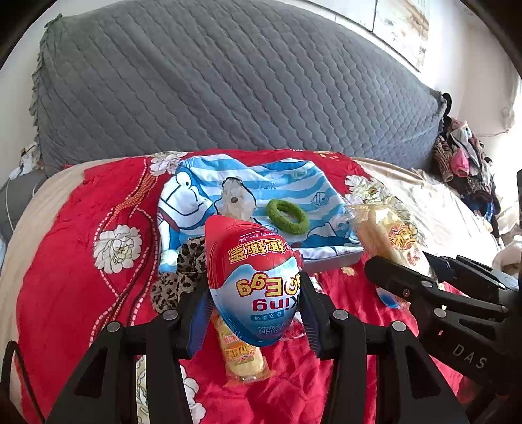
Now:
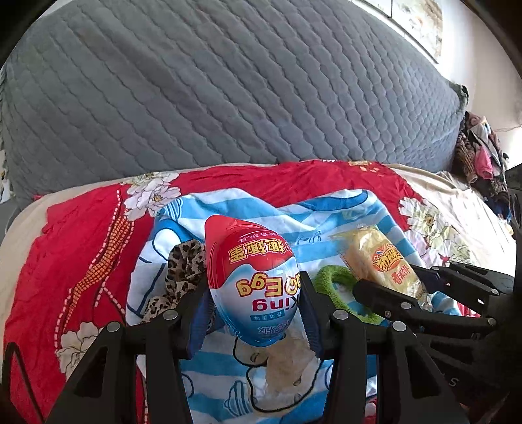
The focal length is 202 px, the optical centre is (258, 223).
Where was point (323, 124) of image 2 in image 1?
[295, 123]
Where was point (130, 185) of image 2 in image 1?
[152, 157]
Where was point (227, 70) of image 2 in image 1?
[225, 83]
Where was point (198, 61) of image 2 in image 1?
[205, 75]
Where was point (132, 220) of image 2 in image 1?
[156, 176]
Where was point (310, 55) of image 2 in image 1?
[286, 71]
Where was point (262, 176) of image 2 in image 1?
[243, 156]
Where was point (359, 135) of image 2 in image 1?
[326, 133]
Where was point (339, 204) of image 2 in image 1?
[285, 166]
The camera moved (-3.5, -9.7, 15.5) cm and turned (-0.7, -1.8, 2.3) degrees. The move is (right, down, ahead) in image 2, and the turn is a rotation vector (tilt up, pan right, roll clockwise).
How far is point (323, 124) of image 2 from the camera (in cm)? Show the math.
Same point in image 1: (295, 123)
Lens distortion: too large to triangulate
Depth by eye ≈ 45.7 cm
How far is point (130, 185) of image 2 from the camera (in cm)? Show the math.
Same point in image 1: (152, 157)
Lens distortion: too large to triangulate
Depth by eye ≈ 31.1 cm
